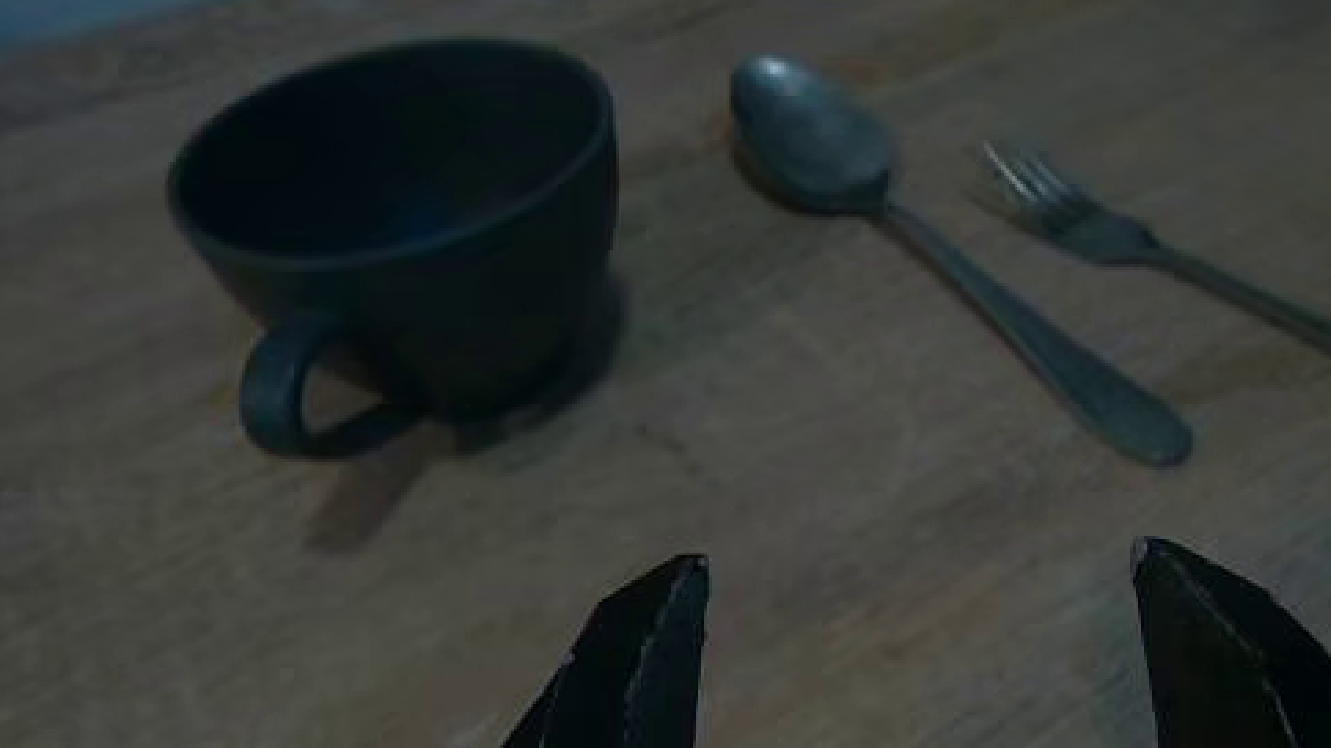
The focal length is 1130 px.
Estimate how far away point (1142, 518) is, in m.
0.250
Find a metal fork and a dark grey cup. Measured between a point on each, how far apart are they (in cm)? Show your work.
Metal fork: at (1057, 213), depth ≈ 33.7 cm
Dark grey cup: at (402, 284), depth ≈ 23.2 cm
Gap across the image ≈ 16.0 cm
Depth gap = 33.7 − 23.2 = 10.5 cm
Straight-line distance = √(gap across the image² + depth gap²) = √(16.0² + 10.5²) = 19.1 cm
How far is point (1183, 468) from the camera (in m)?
0.261
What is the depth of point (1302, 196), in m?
0.337
